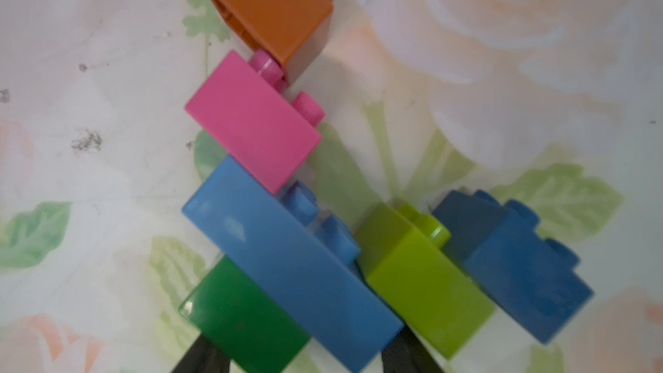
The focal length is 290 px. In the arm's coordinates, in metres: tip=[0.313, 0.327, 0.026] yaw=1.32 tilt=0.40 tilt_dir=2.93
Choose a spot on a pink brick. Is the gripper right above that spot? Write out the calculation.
Pink brick: pixel (268, 136)
Going straight down, the gripper lands at: (307, 322)
Offset right in the image ≈ -0.010 m
Offset up in the image ≈ 0.056 m
Image right, in the arm's axes = (cos(yaw), sin(yaw)) = (cos(1.32), sin(1.32)) = (0.248, 0.969)
Image up, in the arm's axes = (-sin(yaw), cos(yaw)) = (-0.969, 0.248)
Move = offset right * image right + offset up * image up = -0.010 * (0.248, 0.969) + 0.056 * (-0.969, 0.248) = (-0.057, 0.004) m
Target = tip + move = (0.313, 0.327) + (-0.057, 0.004) = (0.256, 0.331) m
Length of the move = sqrt((-0.057)^2 + 0.004^2) = 0.057 m
Lined up (within 0.02 m)? 0.057 >= 0.02, so no
